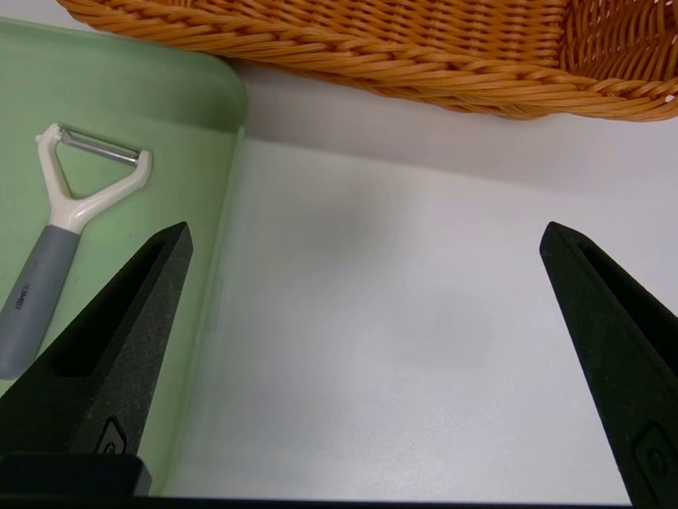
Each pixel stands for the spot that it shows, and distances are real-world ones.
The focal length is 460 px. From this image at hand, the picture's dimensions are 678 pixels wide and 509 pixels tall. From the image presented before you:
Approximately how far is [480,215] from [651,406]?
0.211 meters

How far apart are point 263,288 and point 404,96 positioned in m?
0.142

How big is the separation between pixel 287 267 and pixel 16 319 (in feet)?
0.476

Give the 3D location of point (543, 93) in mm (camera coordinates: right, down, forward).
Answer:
(86, -67, 194)

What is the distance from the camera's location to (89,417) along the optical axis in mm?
65

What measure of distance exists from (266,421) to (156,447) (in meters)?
0.062

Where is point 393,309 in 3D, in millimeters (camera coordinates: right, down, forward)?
(31, 32, 267)

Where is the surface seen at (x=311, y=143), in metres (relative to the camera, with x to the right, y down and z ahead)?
(-0.017, -0.068, 0.279)

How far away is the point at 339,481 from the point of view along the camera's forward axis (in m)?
0.252

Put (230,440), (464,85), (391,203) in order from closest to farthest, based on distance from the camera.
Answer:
(464,85) < (230,440) < (391,203)

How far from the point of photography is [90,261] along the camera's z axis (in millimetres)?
260

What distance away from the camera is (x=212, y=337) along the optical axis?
0.852 feet

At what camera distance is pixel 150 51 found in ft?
0.905

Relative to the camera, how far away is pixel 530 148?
28.6cm

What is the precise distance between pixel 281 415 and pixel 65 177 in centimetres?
18.8

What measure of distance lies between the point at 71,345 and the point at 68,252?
201 millimetres

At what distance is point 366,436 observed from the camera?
0.839ft

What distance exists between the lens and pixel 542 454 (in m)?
0.259

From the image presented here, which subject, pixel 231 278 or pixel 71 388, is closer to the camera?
pixel 71 388

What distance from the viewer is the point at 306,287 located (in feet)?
0.873

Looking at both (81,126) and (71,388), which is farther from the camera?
(81,126)

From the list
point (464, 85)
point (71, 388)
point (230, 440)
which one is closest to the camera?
point (71, 388)

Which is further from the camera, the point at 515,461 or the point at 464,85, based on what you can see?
the point at 515,461
